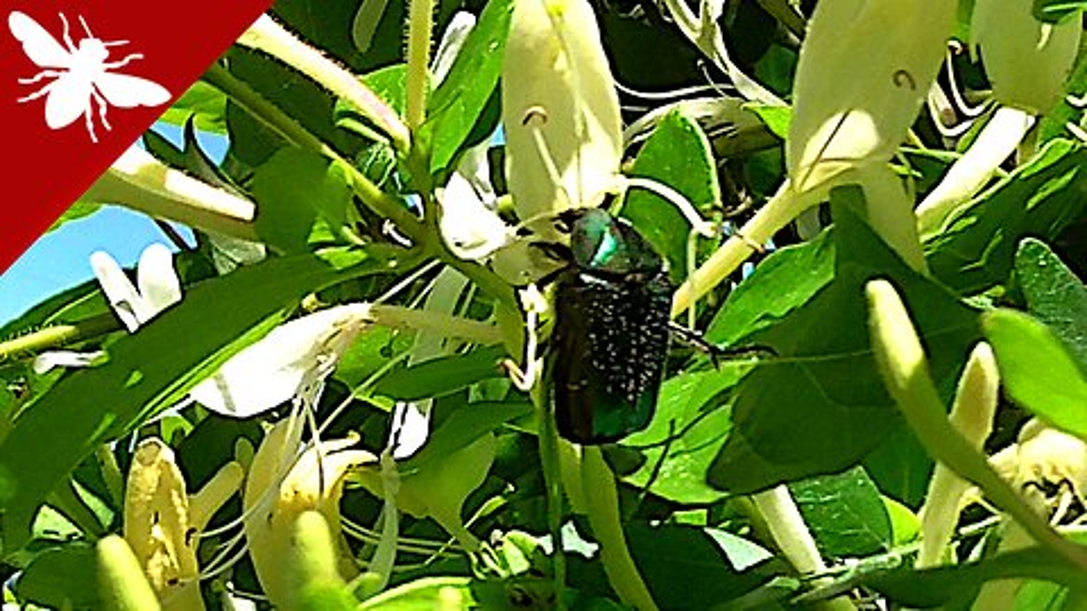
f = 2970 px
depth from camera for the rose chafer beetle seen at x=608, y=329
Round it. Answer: about 9 inches
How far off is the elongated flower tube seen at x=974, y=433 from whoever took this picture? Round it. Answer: about 9 inches
